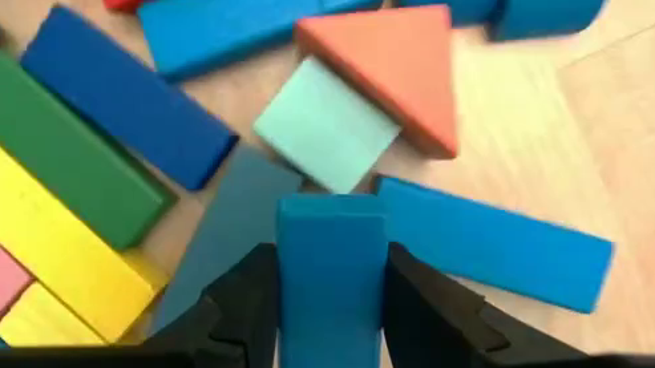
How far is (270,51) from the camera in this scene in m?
0.148

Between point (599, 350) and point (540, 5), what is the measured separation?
11.7cm

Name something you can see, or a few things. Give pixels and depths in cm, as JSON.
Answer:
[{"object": "blue block", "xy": [331, 257], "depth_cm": 9.4}]

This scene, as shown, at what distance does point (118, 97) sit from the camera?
13.5 cm

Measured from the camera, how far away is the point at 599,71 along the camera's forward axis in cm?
15.1

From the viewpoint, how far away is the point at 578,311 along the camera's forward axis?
0.139 meters

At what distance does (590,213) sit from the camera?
0.502 feet

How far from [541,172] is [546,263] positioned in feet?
0.106

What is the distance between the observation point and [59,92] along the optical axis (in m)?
0.135

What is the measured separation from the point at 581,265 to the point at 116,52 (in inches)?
6.36

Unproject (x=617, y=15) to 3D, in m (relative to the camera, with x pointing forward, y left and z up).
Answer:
(0.150, -0.096, 0.056)

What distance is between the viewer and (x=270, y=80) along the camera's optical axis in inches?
5.85

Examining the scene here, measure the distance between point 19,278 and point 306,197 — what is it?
110mm

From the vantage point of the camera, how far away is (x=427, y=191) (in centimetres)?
13.7

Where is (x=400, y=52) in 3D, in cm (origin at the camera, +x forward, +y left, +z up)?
(12.1, -2.0, 3.6)
